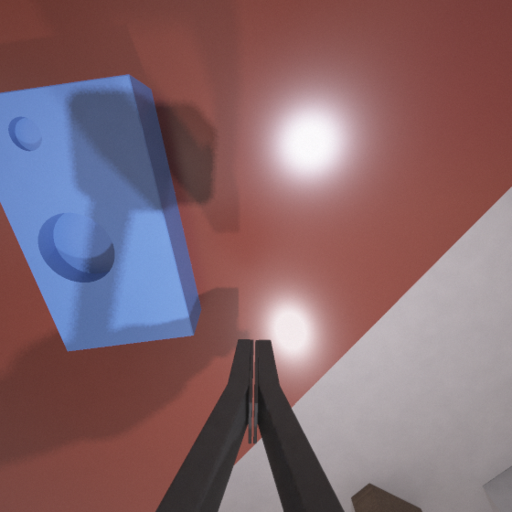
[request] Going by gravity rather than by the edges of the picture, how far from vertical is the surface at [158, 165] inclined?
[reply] about 0°
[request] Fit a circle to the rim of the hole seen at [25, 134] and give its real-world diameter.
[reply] about 1.2 centimetres
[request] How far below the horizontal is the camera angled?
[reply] about 70°
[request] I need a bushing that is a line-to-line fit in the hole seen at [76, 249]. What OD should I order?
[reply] about 3.4 centimetres
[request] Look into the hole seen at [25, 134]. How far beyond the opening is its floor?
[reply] about 0.3 centimetres
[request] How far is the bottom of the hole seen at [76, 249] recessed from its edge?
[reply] about 1.1 centimetres
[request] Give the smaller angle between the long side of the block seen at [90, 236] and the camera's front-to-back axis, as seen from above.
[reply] about 3°
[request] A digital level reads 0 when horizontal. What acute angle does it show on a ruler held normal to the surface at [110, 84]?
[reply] about 90°
